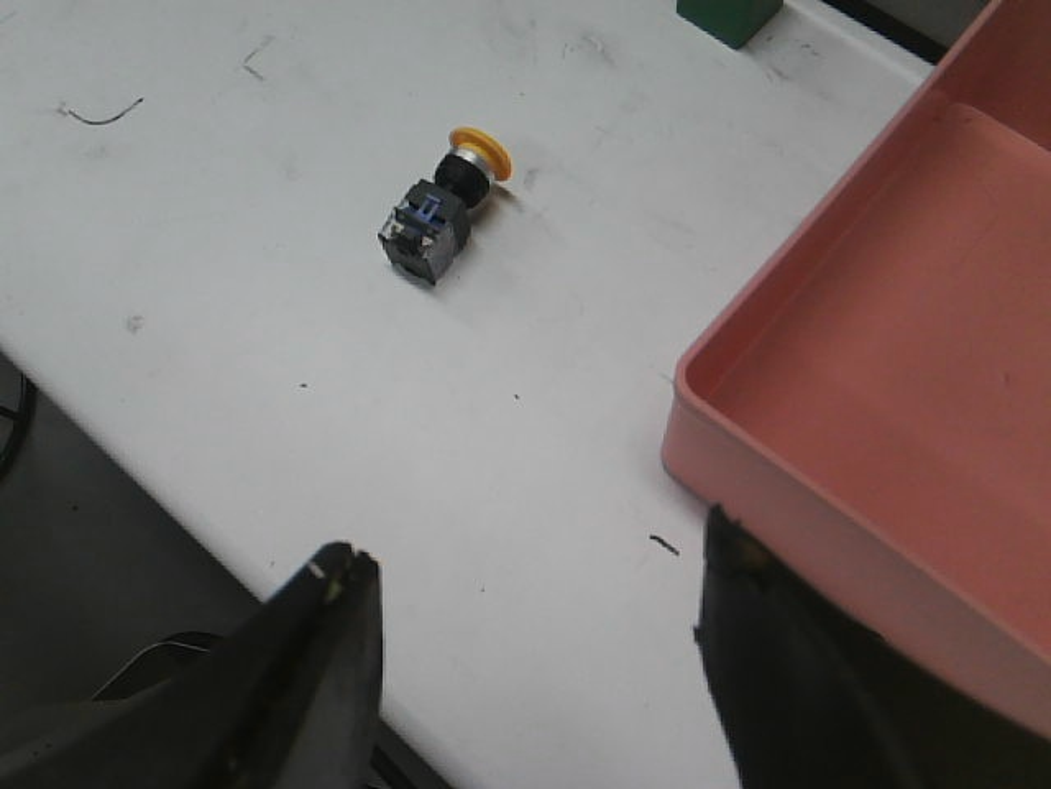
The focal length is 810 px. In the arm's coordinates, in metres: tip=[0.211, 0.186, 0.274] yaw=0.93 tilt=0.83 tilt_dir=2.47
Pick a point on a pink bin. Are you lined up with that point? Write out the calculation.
Pink bin: pixel (862, 410)
Spot straight below the gripper: (522, 723)
Gap right in the image ≈ 0.168 m
Gap up in the image ≈ 0.139 m
Image right, in the arm's axes = (cos(yaw), sin(yaw)) = (cos(0.93), sin(0.93)) = (0.598, 0.802)
Image up, in the arm's axes = (-sin(yaw), cos(yaw)) = (-0.802, 0.598)
Move = gap right * image right + gap up * image up = 0.168 * (0.598, 0.802) + 0.139 * (-0.802, 0.598) = (-0.011, 0.218) m
Target = tip + move = (0.211, 0.186) + (-0.011, 0.218) = (0.200, 0.404) m
Length of the move = sqrt((-0.011)^2 + 0.218^2) = 0.218 m
Lined up (within 0.02 m)? 0.218 >= 0.02, so no
